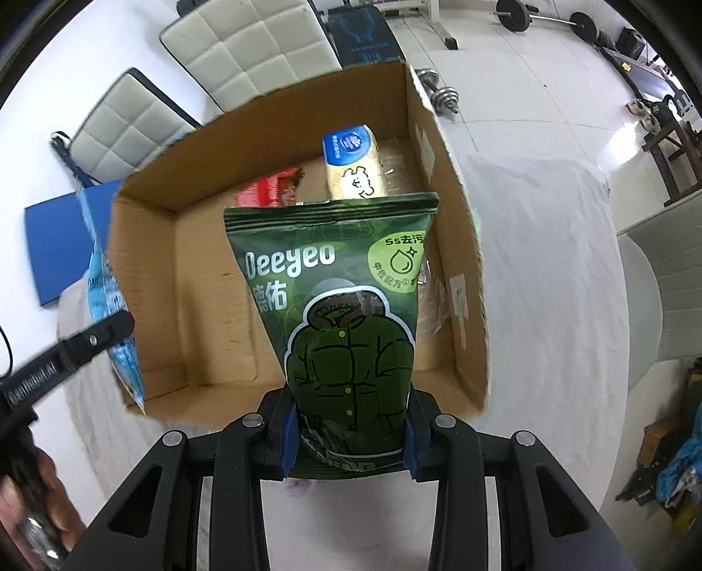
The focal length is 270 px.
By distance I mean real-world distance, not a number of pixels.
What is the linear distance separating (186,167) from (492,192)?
12.37 inches

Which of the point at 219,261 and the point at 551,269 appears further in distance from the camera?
the point at 219,261

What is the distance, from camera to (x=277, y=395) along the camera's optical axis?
9.1cm

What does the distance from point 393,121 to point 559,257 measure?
20.7 centimetres

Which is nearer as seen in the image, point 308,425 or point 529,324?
point 308,425

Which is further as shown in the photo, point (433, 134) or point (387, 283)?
point (433, 134)

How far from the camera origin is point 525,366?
0.212 meters

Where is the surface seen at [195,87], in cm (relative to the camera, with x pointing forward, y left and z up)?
(57.7, 47.3, 62.1)

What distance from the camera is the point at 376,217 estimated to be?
3.01 inches

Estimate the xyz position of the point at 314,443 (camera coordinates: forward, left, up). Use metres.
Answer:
(0.086, 0.013, -0.056)

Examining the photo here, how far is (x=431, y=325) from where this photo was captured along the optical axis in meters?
0.230

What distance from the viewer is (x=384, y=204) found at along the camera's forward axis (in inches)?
3.02

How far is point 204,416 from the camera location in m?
0.192

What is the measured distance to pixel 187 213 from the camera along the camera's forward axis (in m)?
0.307

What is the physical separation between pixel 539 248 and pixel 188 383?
1.406ft

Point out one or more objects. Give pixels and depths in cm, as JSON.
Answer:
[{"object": "dark green Deeyeo pouch", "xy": [346, 316], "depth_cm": 7.6}, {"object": "red packet", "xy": [269, 190], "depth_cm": 24.7}]

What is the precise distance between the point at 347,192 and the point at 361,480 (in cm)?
27.5

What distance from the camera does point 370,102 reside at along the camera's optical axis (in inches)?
7.79
